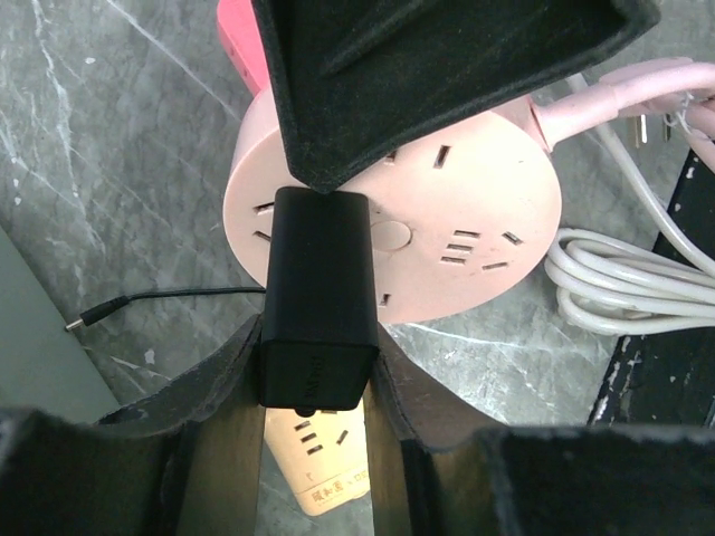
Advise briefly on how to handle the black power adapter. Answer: Grip the body, don't pull its cord.
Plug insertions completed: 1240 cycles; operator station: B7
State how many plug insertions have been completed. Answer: 1240 cycles of plug insertion have been completed.
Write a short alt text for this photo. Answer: A gripper and a black power adapter are seen above a pink power outlet on a grey marbled surface.
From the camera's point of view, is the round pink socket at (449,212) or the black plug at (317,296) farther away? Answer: round pink socket
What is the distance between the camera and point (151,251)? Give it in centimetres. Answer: 27.9
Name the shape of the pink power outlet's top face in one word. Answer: Round
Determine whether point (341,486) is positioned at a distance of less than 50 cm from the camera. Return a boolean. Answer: true
